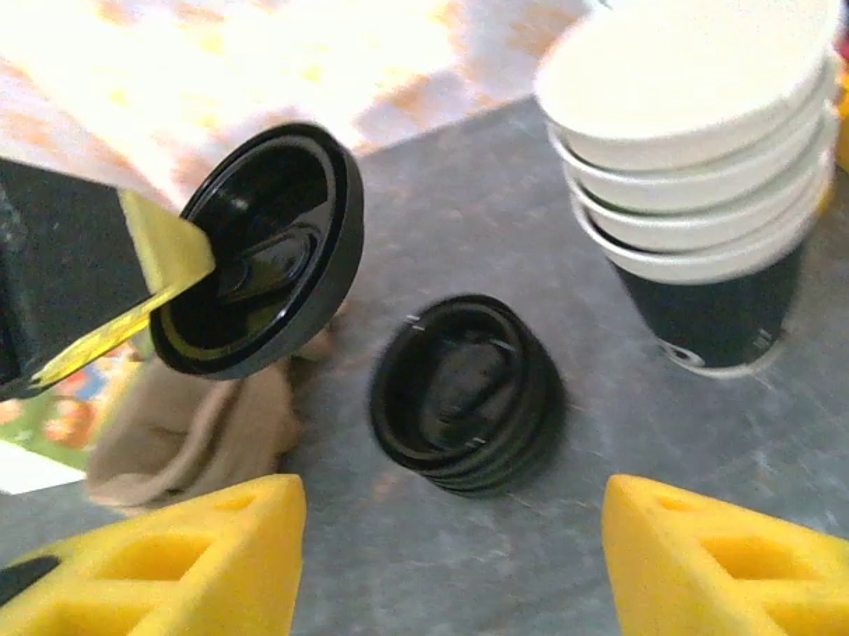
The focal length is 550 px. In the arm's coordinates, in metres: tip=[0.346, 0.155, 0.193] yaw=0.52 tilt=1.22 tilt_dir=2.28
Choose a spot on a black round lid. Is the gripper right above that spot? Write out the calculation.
Black round lid: at (277, 210)
Going straight down, the gripper lands: below the image
Error right in the image: about -0.080 m
Error up in the image: about 0.129 m
Image right, in the arm's axes = (cos(yaw), sin(yaw)) = (cos(0.52), sin(0.52)) = (0.868, 0.497)
Image up, in the arm's axes = (-sin(yaw), cos(yaw)) = (-0.497, 0.868)
Move = error right * image right + error up * image up = -0.080 * (0.868, 0.497) + 0.129 * (-0.497, 0.868) = (-0.134, 0.072) m
Goal = tip + move = (0.346, 0.155) + (-0.134, 0.072) = (0.212, 0.227) m
Length of the move = sqrt((-0.134)^2 + 0.072^2) = 0.152 m
Lined up (within 0.02 m)? 0.152 >= 0.02, so no
